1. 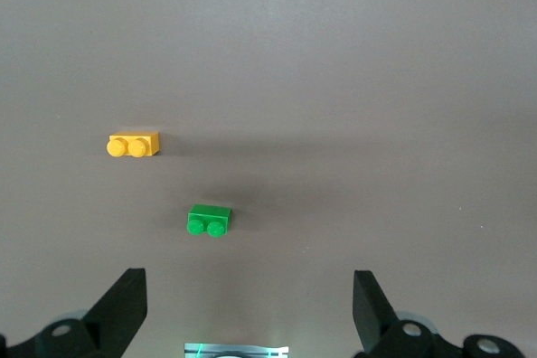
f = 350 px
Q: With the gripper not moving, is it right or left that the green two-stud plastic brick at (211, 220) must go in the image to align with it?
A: Right.
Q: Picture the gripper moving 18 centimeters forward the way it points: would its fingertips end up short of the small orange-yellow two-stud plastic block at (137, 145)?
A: Yes.
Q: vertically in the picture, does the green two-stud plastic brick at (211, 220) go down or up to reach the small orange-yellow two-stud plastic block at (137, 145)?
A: Up.
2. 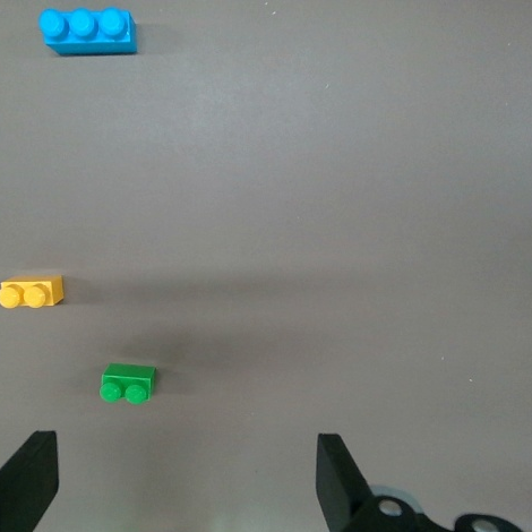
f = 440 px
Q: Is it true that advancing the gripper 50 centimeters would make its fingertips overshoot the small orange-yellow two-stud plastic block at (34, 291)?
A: Yes.
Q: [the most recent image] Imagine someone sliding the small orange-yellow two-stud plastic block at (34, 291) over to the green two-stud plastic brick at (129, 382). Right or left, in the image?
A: Right.
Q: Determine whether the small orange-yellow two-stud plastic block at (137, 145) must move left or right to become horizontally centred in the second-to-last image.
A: Right.
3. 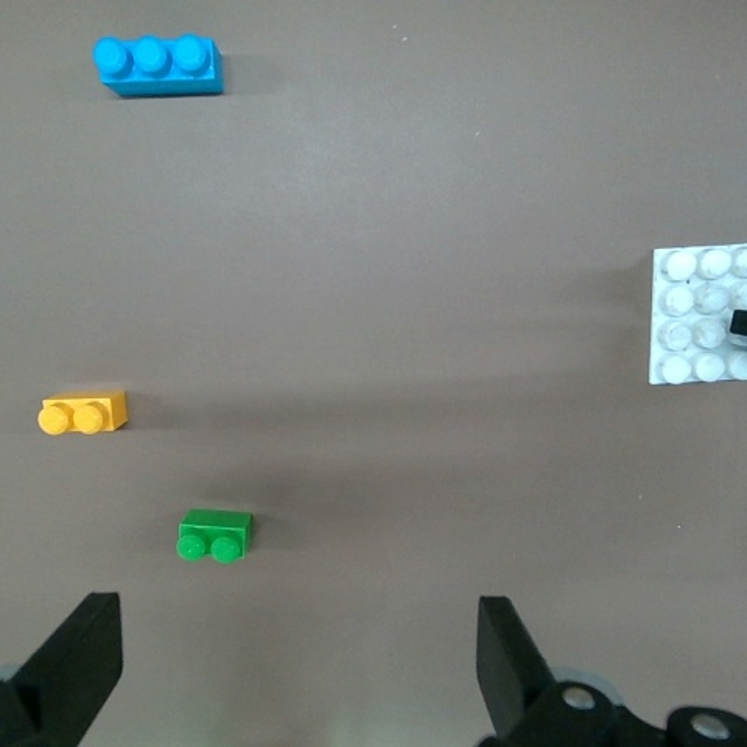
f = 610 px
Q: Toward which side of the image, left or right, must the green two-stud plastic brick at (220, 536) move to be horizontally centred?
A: Right.
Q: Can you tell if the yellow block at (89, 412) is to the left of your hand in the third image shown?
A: Yes.
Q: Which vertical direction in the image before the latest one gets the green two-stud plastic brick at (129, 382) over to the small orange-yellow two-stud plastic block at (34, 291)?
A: Up.
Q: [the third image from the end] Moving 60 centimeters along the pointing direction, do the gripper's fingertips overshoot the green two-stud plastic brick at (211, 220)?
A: Yes.
